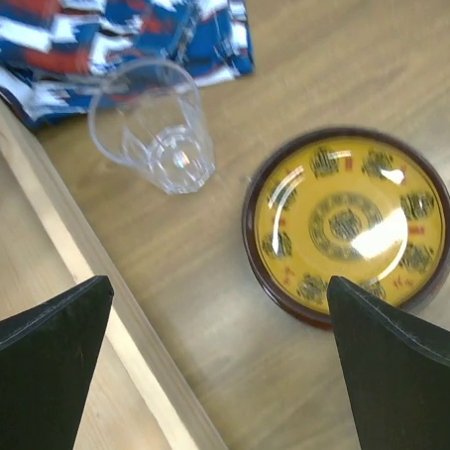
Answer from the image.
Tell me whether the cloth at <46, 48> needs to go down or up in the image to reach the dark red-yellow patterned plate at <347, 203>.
down
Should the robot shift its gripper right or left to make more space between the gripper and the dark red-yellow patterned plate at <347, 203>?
left
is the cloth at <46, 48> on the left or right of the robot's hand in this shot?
left
